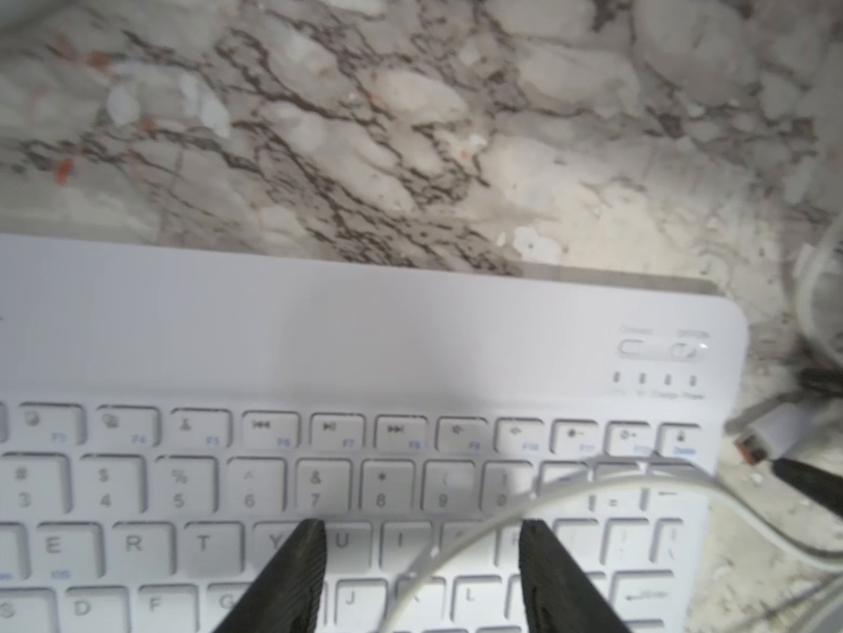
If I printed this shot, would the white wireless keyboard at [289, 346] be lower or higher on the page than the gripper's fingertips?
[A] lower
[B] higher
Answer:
B
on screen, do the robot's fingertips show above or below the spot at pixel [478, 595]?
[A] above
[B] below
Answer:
A
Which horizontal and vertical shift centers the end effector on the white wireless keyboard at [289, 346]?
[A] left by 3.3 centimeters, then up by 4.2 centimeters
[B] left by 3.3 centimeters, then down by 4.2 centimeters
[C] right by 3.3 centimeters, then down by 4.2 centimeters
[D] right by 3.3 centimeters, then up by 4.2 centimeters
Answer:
A
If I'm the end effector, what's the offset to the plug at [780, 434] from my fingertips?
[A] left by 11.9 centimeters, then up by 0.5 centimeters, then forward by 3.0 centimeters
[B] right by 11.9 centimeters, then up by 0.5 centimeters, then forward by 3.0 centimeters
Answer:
B
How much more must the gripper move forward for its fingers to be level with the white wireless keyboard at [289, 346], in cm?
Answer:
1.9 centimeters
